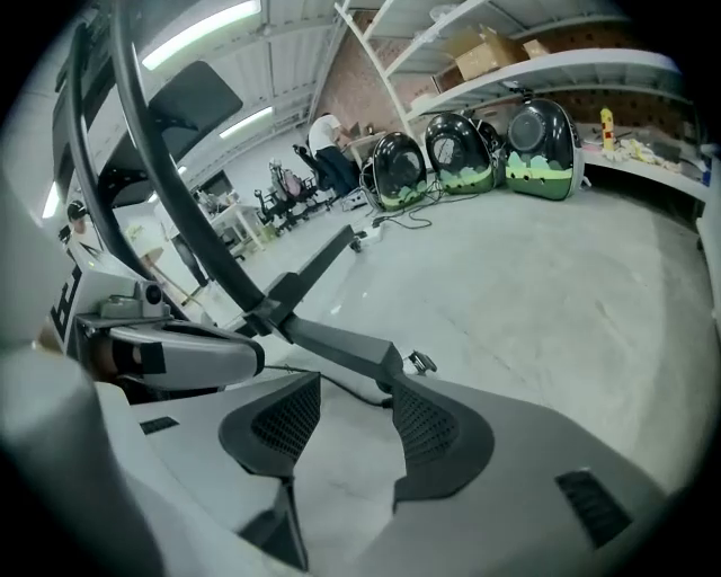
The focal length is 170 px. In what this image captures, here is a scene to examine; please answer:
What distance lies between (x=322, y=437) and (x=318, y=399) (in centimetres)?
17.1

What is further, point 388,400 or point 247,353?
point 388,400

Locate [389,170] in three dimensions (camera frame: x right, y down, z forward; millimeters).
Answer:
(159, -591, 752)

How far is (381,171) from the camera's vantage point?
0.770m

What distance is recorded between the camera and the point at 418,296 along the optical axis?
0.343m

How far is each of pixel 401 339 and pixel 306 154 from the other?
113.70 inches

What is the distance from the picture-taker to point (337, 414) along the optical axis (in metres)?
0.222

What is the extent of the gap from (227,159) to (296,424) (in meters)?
5.878

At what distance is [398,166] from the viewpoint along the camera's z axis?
724 millimetres

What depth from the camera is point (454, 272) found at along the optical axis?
0.355 meters

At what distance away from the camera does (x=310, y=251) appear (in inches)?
38.92

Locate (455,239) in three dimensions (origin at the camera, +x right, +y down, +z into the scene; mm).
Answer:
(292, -146, 457)

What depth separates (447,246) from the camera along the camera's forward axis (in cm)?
44.7

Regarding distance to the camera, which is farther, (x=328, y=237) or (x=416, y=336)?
(x=328, y=237)

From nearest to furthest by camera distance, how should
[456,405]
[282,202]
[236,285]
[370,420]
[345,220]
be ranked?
[456,405]
[370,420]
[236,285]
[345,220]
[282,202]

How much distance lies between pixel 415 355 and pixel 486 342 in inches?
4.68

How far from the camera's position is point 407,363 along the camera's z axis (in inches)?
7.36

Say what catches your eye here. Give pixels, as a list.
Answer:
- cable (357, 396)
